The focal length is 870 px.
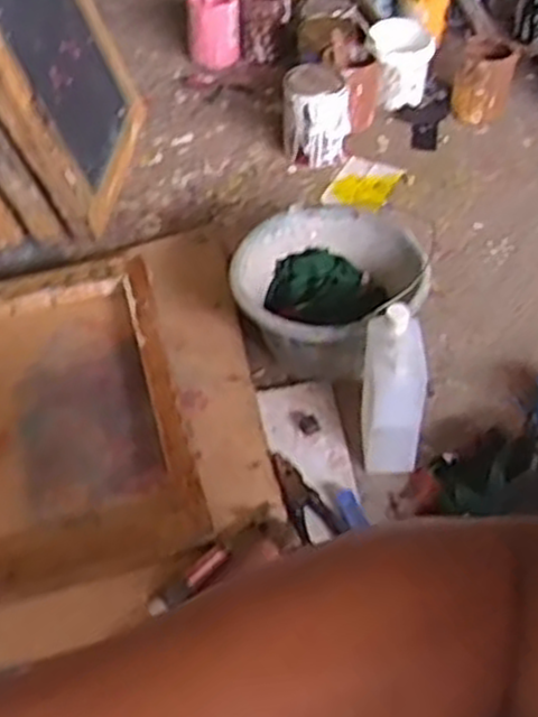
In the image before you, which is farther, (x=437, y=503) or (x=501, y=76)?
(x=501, y=76)

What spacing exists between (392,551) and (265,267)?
82.0 cm

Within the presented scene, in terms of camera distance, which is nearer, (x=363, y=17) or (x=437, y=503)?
(x=437, y=503)

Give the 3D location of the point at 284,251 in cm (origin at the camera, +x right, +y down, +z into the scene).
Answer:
(2.1, -14.5, 116.4)

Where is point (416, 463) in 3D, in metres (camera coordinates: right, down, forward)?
(0.180, 0.127, 1.063)

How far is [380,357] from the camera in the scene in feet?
3.128

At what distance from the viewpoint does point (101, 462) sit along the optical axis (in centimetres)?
106.7

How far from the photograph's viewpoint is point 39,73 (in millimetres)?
1205

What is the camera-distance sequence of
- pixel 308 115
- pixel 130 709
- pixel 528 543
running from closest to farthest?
1. pixel 130 709
2. pixel 528 543
3. pixel 308 115

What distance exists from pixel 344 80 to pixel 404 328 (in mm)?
600

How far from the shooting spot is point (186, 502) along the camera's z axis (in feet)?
3.248

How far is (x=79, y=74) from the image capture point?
1302 mm

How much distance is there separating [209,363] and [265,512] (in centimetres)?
23.3

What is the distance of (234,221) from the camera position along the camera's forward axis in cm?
136.8

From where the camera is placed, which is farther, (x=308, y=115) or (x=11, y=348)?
(x=308, y=115)

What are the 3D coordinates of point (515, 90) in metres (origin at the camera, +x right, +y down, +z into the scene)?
(0.443, -0.484, 1.511)

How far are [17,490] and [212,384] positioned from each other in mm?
261

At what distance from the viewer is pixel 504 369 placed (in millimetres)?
1168

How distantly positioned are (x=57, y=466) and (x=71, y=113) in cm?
51.5

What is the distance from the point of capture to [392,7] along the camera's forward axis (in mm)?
1648

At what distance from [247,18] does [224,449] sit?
876 millimetres

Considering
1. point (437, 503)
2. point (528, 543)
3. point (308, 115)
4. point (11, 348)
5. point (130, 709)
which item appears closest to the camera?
point (130, 709)

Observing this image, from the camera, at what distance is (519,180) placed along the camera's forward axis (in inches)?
55.63
